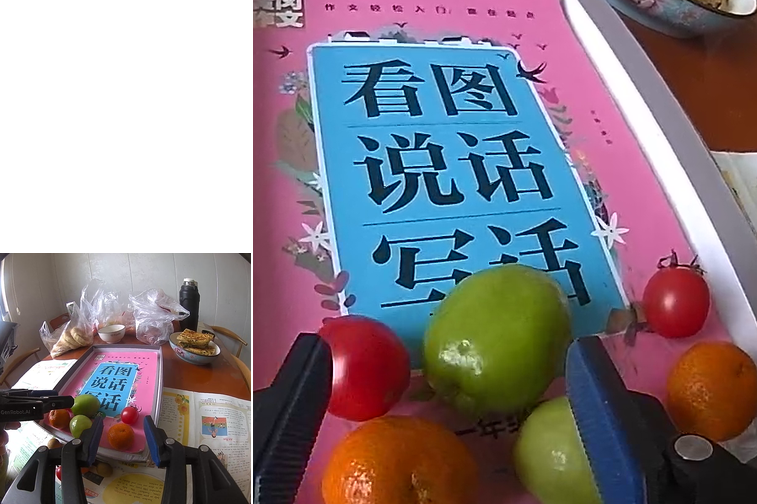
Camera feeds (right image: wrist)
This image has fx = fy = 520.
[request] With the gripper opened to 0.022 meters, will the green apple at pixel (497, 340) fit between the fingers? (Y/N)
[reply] N.
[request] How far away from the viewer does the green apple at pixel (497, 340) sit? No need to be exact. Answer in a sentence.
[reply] In camera coordinates, the green apple at pixel (497, 340) has a depth of 0.14 meters.
